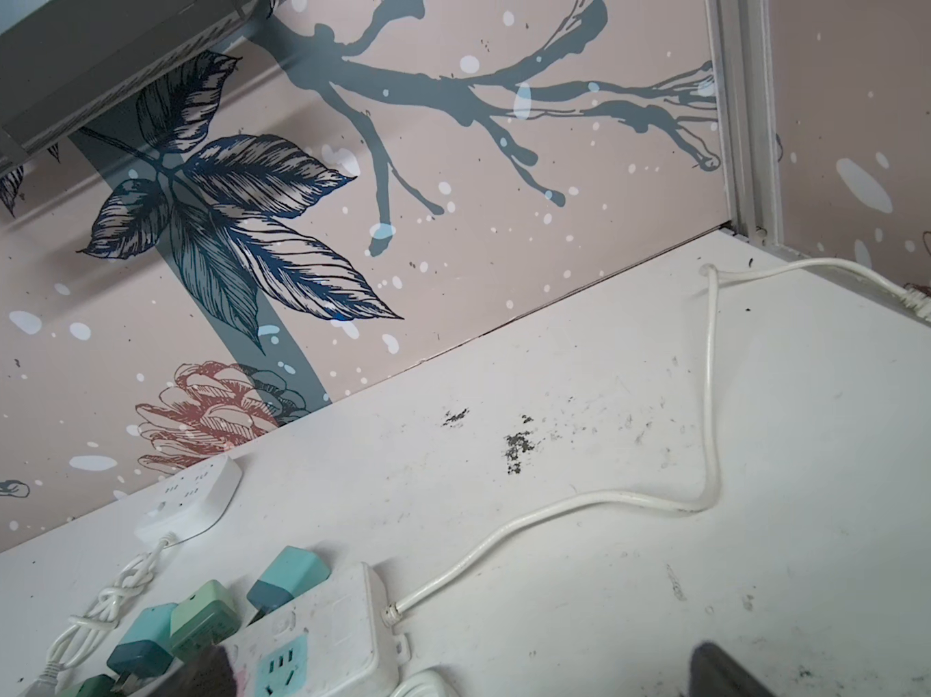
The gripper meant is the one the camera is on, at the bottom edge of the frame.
You're trying to reach the teal plug at pixel (x=295, y=570). Move left or right?
Answer:
left
The teal plug at pixel (x=295, y=570): still ahead of the fingertips after they advance 0.4 m in the direction they face?
Answer:
no
Figure out whether the green plug at pixel (x=204, y=619) lies left or right of the hand.
Answer:
left
Is the white power strip at pixel (x=313, y=659) found on the right side of the jaws from the camera's view?
Answer:
no
Along the viewing direction, how far away is the white power strip at pixel (x=313, y=659), in meters? Number only.
Answer:
0.266
remaining fingertip advance to the green plug at pixel (x=204, y=619), in meters? Number only.
Answer:
0.179
